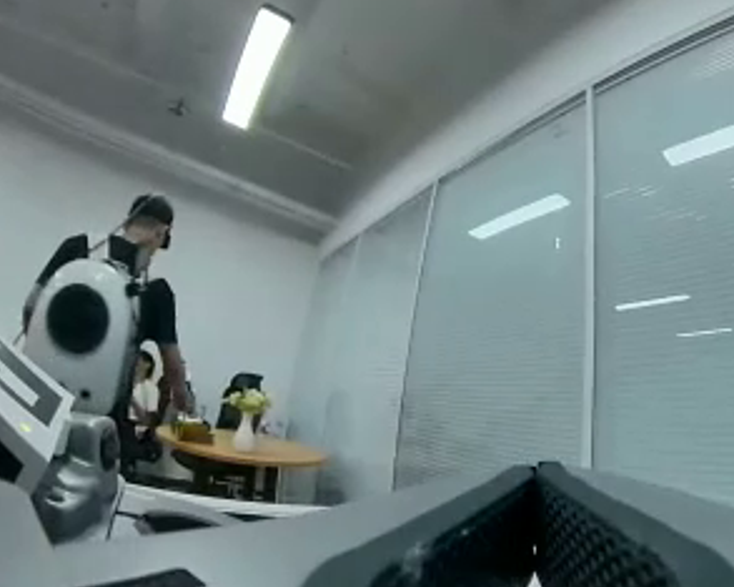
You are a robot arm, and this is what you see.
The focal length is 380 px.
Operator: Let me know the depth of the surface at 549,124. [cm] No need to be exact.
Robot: It's 135 centimeters away.
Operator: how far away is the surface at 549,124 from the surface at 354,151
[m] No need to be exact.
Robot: Best guess: 2.67 meters.
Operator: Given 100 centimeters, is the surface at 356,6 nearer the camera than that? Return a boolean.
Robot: false
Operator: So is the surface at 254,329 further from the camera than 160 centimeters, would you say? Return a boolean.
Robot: true
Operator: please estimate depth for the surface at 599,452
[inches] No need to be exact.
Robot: It's roughly 32 inches from the lens.
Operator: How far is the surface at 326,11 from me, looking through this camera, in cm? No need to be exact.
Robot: I'd say 248 centimeters.
